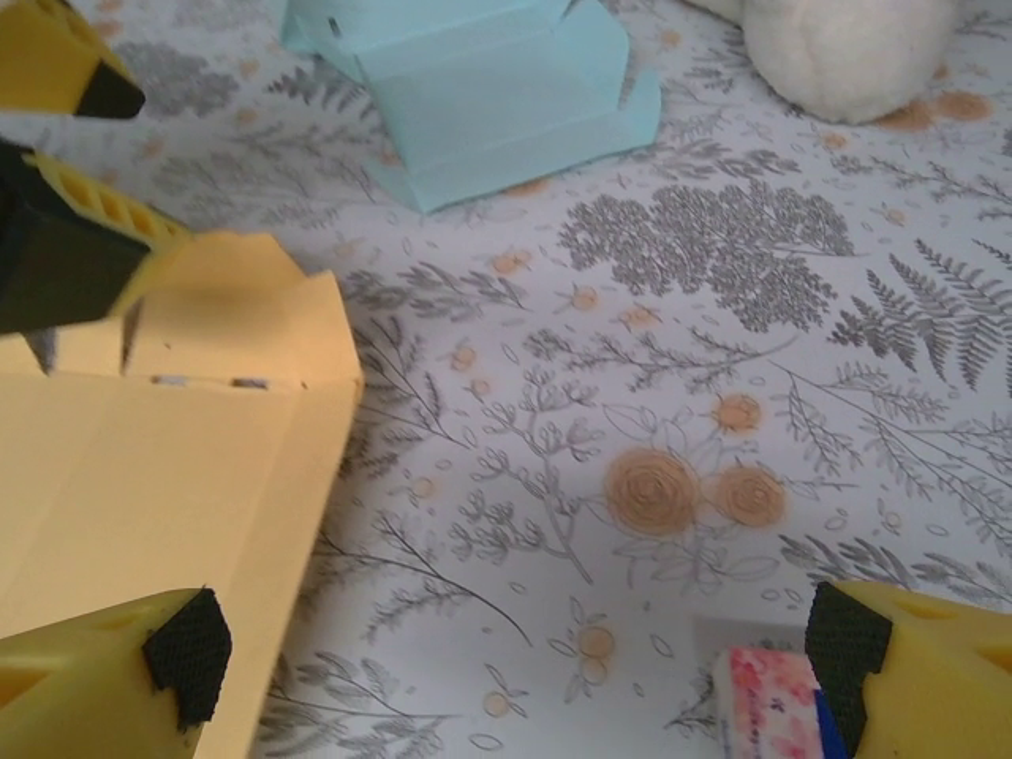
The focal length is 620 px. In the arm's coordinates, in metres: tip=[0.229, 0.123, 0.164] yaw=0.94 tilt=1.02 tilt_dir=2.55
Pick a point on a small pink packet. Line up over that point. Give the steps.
Small pink packet: pixel (767, 698)
Where the gripper would land: (542, 710)
Gap right in the image ≈ 0.074 m
Gap up in the image ≈ -0.001 m
Image right, in the arm's axes = (cos(yaw), sin(yaw)) = (cos(0.94), sin(0.94)) = (0.590, 0.808)
Image up, in the arm's axes = (-sin(yaw), cos(yaw)) = (-0.808, 0.590)
Move = gap right × image right + gap up × image up = 0.074 × (0.590, 0.808) + (-0.001) × (-0.808, 0.590) = (0.044, 0.059) m
Goal = tip + move = (0.229, 0.123) + (0.044, 0.059) = (0.273, 0.182) m
Length of the move = √(0.044² + 0.059²) = 0.074 m
Lined up already (within 0.02 m)? 0.074 ≥ 0.02, so no
